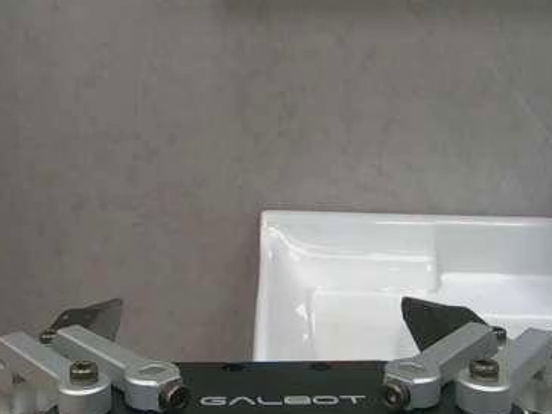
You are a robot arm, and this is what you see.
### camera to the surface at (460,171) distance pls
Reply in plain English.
Looks like 75.6 centimetres.

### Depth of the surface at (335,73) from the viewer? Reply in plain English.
Looks like 71.4 centimetres.

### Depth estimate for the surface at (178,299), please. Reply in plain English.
Maybe 81.2 centimetres.

